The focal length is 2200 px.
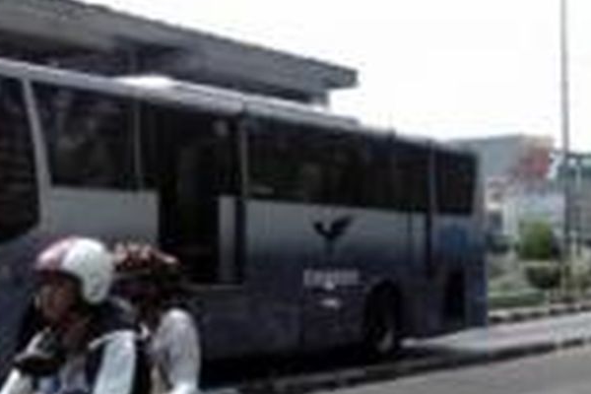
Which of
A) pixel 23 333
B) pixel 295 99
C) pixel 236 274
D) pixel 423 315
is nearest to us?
pixel 23 333

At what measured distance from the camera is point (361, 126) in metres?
28.8

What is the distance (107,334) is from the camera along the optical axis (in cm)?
779

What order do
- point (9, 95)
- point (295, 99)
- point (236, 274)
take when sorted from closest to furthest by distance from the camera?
point (9, 95) → point (236, 274) → point (295, 99)

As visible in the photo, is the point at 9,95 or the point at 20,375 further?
the point at 9,95

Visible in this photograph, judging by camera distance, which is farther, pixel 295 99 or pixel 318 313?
pixel 295 99

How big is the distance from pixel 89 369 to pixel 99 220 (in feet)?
45.9

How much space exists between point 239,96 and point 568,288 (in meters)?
32.2

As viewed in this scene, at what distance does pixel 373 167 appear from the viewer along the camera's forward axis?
95.3 ft

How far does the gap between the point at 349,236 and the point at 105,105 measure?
662 centimetres

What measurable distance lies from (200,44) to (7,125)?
1214 cm

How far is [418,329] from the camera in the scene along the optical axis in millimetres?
30579

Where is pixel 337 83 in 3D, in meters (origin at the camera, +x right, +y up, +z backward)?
(0.72, 1.95, -37.88)

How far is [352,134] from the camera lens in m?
28.2

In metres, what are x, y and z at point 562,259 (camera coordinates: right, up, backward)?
(7.15, -1.67, -58.85)

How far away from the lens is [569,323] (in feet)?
146

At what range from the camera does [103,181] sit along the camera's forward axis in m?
21.9

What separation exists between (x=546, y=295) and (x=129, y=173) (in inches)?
1385

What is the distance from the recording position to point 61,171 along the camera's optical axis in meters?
21.0

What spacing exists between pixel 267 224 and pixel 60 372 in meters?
17.8

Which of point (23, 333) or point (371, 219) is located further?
point (371, 219)

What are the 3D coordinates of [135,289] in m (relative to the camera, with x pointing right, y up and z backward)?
(-0.63, -0.37, -8.74)

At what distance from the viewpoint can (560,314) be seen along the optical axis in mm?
49645
